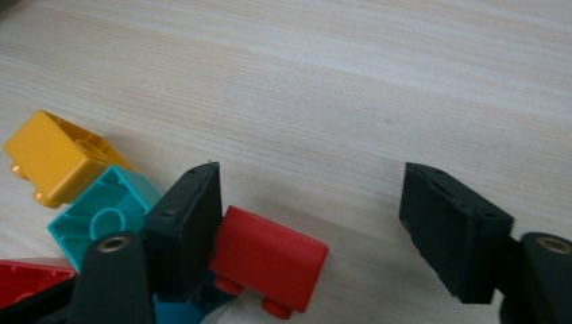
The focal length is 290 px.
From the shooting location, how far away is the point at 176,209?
0.07m

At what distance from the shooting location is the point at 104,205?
0.11 m

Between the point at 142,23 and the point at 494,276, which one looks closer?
the point at 494,276

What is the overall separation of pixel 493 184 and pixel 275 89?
0.312ft

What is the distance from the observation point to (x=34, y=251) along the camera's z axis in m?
0.13

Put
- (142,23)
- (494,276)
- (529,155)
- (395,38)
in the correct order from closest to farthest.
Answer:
1. (494,276)
2. (529,155)
3. (395,38)
4. (142,23)

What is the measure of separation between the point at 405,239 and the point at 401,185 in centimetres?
2.0

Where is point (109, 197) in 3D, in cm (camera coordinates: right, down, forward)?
(-6.6, 1.4, 11.0)

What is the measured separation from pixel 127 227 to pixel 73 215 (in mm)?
29

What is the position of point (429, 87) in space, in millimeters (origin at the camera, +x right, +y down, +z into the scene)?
(61, -31, 123)

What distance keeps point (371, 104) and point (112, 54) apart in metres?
0.13

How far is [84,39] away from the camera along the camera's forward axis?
156mm

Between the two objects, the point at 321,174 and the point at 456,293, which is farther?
the point at 321,174

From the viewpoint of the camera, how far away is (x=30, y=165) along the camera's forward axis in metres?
0.10

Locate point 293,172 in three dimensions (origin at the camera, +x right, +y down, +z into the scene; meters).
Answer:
(0.003, 0.004, 0.122)

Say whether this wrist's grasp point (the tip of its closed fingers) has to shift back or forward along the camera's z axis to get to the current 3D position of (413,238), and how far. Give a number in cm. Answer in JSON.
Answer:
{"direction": "back", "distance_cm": 2.7}

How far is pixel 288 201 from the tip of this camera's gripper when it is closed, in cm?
1.4

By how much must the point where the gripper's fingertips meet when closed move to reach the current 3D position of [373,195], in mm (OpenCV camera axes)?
(25, 6, 2)

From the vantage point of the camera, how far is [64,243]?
10.1cm

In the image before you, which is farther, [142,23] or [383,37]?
[142,23]

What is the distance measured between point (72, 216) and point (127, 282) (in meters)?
0.07

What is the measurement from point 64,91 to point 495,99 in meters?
0.20

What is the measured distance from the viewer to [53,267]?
10.1cm

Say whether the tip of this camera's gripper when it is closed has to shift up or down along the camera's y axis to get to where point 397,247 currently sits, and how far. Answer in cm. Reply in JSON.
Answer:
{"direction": "down", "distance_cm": 2.5}

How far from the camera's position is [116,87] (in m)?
0.14

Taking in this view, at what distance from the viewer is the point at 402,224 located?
110 mm

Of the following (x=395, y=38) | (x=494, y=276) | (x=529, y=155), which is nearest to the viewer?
(x=494, y=276)
